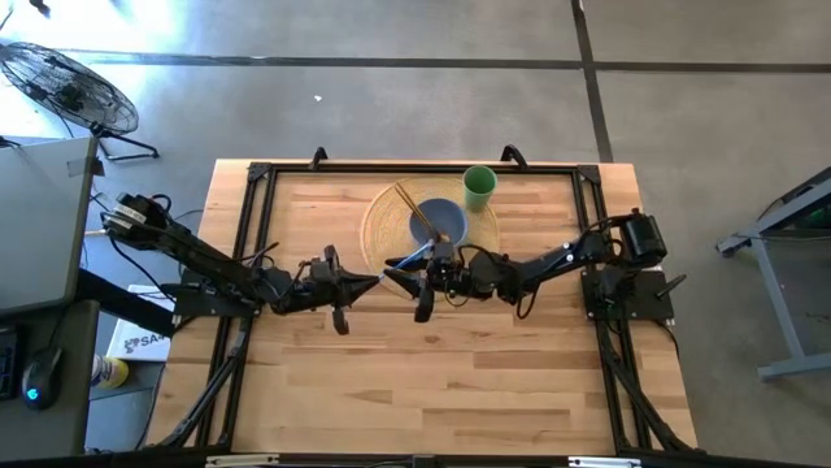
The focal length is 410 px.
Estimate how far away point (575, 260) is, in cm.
71.1
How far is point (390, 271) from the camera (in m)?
0.793
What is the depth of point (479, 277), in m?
0.732
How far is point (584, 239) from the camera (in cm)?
70.2
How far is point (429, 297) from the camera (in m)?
0.740
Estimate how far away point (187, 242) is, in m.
0.716
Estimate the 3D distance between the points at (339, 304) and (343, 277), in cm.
5.3
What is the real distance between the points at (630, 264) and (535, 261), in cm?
15.9
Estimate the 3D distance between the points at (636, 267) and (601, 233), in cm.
8.0
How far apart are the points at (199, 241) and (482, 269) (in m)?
0.502
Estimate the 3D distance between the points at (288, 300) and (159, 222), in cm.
26.8
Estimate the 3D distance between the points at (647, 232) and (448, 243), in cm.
33.3
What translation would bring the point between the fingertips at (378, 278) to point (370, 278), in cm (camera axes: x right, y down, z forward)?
-1.5, -0.1, -0.7
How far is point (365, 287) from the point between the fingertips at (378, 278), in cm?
3.2
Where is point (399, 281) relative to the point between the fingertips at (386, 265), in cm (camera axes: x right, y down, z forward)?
2.6, 3.0, -0.7
